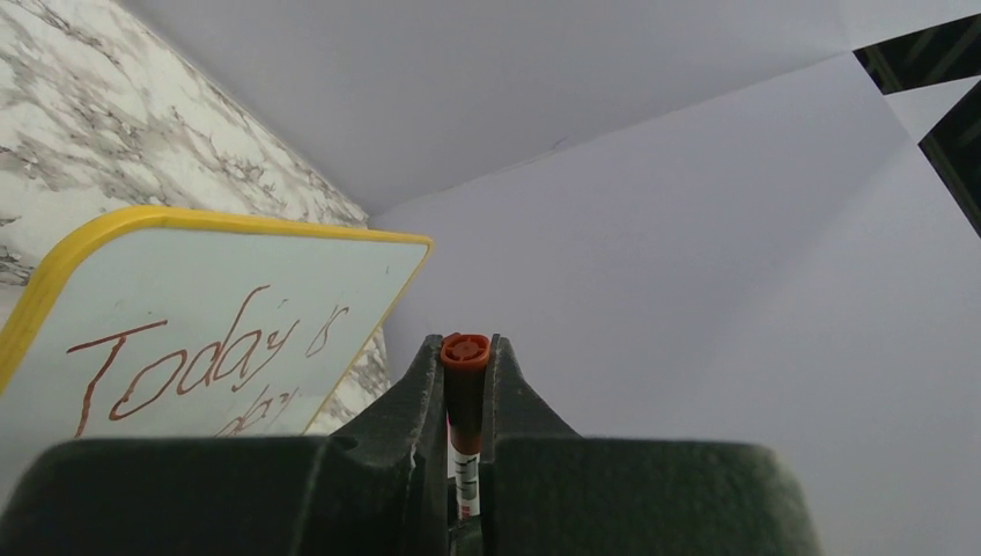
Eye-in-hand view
Forward distance along the tool axis, fingertips to the whiteboard at (196, 319)? A rough figure will do.
Around 5 cm to go.

In this image, how far are the gripper's fingertips from the marker at (464, 353)? A rough figure will do.
I'd put it at 2 cm.

How far laterally do the gripper fingers have to travel to be aligned with the whiteboard at (196, 319)? A rough figure will do.
About 12 cm left.

